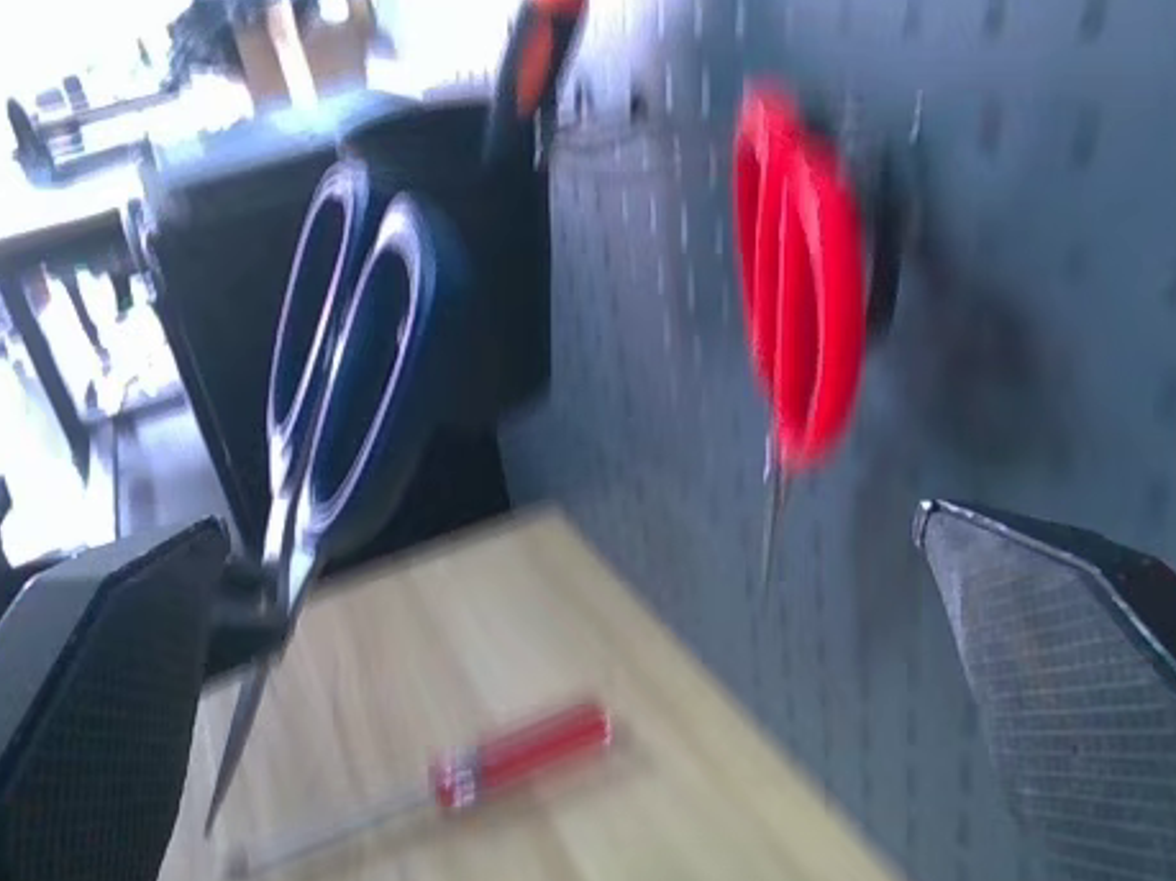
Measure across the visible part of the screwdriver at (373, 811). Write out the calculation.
Real size ≈ 18.0 cm
Opposite edges: (227, 867), (611, 722)
Apparent size = √((611 - 227)² + (867 - 722)²) = 410 px
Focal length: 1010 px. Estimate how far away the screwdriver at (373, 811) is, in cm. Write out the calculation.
Depth = focal length × real size / apparent size = 1010 × 18.0 / 410 = 44.3 cm
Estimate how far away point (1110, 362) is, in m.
0.204
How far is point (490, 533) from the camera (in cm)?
65.3
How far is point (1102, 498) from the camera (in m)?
0.218
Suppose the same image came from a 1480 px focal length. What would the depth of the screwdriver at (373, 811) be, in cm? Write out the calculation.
Depth = focal length × real size / apparent size = 1480 × 18.0 / 410 = 65.0 cm
